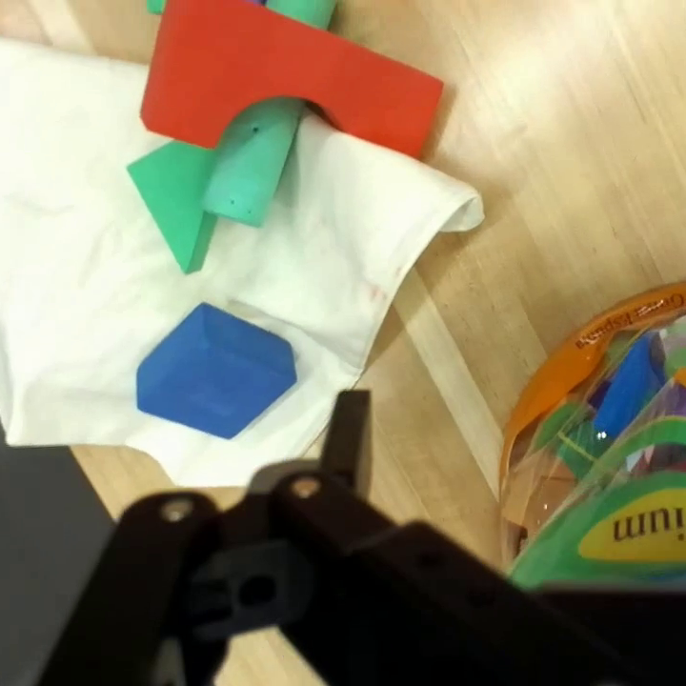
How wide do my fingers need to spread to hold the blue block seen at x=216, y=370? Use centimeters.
~8.4 centimeters.
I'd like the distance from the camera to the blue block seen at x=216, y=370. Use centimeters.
~44.6 centimeters.
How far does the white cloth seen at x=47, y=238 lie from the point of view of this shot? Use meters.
~0.464 meters.
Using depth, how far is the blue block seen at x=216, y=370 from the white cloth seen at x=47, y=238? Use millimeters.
~147 millimeters.
